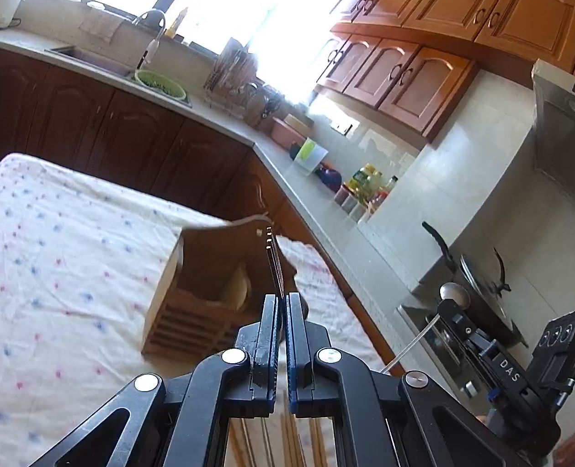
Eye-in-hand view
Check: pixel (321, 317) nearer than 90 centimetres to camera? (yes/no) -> Yes.
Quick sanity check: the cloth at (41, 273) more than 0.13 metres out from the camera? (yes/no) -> Yes.
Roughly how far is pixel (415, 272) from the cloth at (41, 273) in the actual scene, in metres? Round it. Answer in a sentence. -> Going straight from pixel (415, 272) to the cloth at (41, 273) covers 0.98 metres.
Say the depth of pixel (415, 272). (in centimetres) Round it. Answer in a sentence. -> Pixel (415, 272) has a depth from the camera of 89 centimetres.
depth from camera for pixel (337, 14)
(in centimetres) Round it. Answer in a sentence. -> Seen from the camera, pixel (337, 14) lies at a depth of 140 centimetres.
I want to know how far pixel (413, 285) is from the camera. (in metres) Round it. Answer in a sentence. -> Measured from the camera, pixel (413, 285) is 0.88 metres away.
